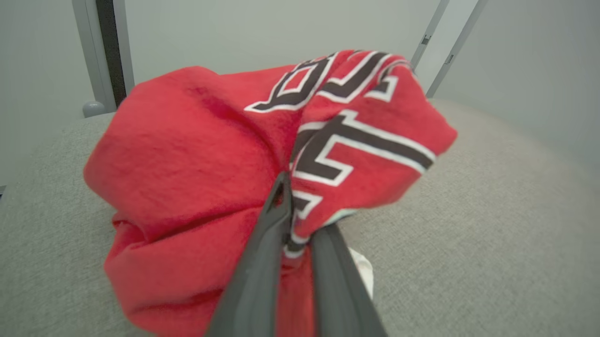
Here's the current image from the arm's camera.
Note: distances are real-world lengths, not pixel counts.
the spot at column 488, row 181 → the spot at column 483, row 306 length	7 inches
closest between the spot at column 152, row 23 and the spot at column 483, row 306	the spot at column 483, row 306
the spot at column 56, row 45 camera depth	14 inches
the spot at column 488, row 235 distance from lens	8 inches
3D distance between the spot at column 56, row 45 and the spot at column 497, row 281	26 inches
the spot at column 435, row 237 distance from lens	7 inches
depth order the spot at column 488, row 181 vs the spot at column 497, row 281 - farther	the spot at column 488, row 181
